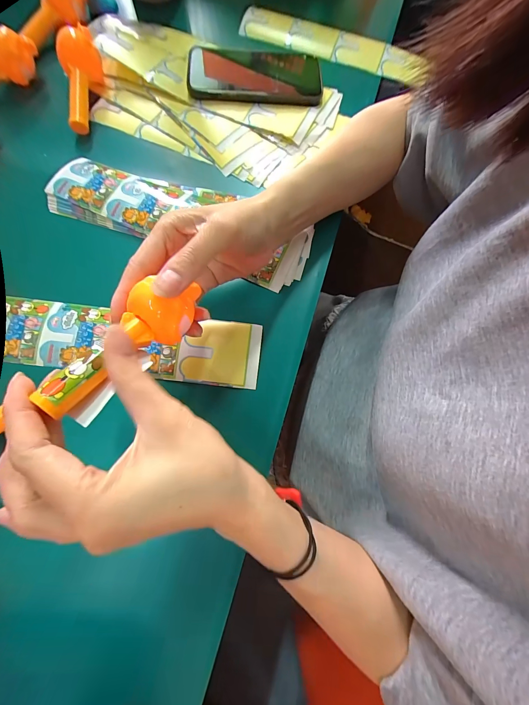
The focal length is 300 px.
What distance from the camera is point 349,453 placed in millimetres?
313

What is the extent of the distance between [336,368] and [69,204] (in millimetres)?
347

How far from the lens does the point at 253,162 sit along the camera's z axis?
339 mm

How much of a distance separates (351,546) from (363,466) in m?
0.079

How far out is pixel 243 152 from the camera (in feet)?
1.110

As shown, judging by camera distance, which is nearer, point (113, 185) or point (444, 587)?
point (444, 587)

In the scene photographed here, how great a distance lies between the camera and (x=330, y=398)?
13.84 inches

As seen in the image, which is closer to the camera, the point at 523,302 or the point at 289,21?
the point at 523,302

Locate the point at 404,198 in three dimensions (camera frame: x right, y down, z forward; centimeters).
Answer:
(15.8, -17.5, 33.5)

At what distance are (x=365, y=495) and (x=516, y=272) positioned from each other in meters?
0.239

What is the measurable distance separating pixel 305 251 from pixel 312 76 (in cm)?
38.1

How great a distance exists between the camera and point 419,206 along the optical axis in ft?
1.128

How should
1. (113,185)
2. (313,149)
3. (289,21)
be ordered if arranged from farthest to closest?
(289,21) → (313,149) → (113,185)

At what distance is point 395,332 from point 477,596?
7.61 inches

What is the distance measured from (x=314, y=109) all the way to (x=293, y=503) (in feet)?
1.416

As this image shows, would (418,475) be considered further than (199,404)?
No

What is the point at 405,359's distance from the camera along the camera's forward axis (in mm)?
265

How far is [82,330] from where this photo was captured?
0.272 meters

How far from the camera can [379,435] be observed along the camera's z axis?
261mm

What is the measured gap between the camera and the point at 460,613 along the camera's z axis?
16.1 centimetres

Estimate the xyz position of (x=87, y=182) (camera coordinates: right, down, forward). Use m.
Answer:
(-0.187, -0.180, 0.313)

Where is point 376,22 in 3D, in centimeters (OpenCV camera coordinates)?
(22.7, -67.0, 60.2)

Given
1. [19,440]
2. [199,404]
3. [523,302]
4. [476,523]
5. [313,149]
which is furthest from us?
[313,149]
